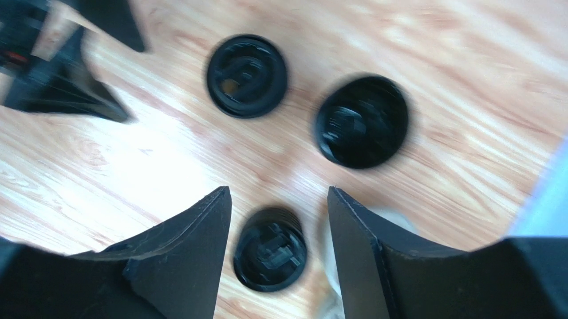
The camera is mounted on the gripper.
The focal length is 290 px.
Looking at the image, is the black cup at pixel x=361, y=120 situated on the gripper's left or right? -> Right.
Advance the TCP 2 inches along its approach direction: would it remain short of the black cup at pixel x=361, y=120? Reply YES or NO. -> YES.
